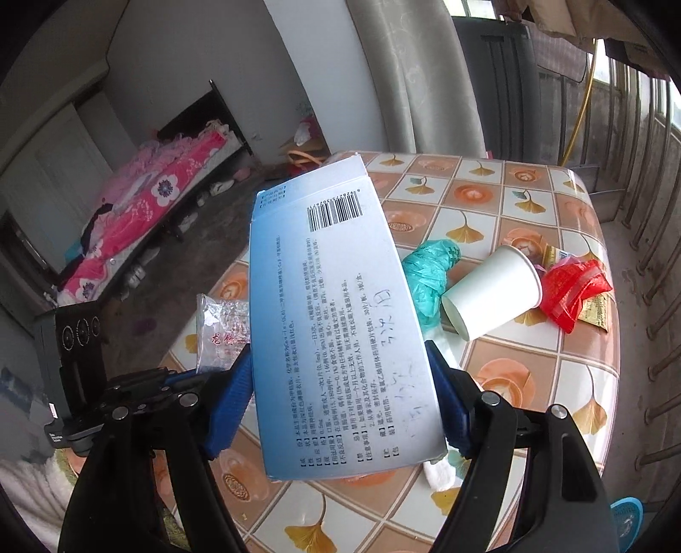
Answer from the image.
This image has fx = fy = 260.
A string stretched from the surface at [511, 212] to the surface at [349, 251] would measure 33.6 cm.
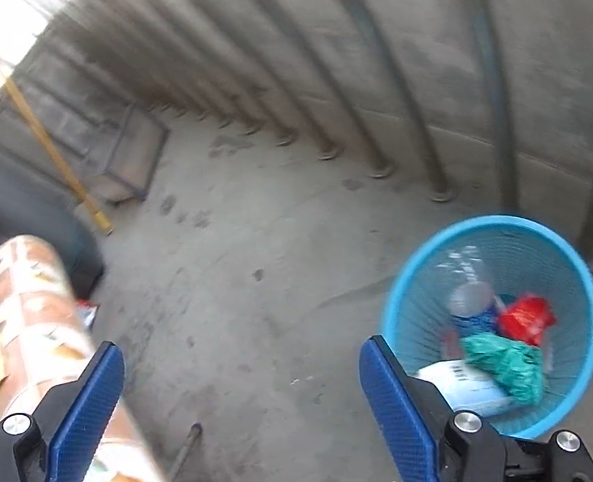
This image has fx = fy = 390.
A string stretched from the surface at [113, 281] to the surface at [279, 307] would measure 65.0 cm.
